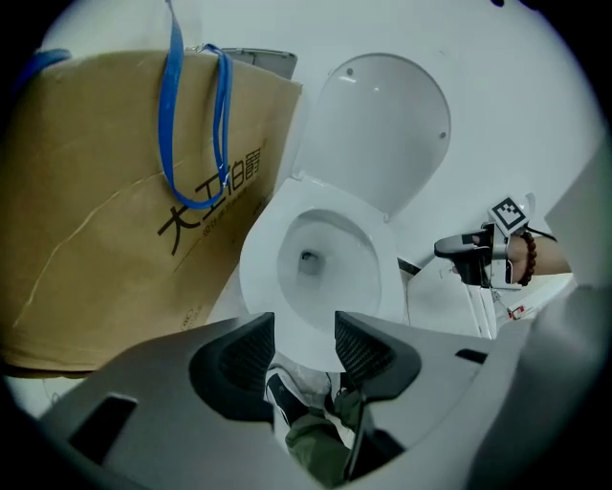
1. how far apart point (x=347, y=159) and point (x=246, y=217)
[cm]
Around 37.4 cm
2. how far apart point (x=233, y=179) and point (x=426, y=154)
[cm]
Around 50.3 cm
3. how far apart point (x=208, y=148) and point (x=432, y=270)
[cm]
Around 113.7 cm
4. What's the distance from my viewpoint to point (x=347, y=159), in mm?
Around 352 mm
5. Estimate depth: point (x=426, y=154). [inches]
Around 11.2 in
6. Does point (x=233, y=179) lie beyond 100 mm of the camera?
Yes
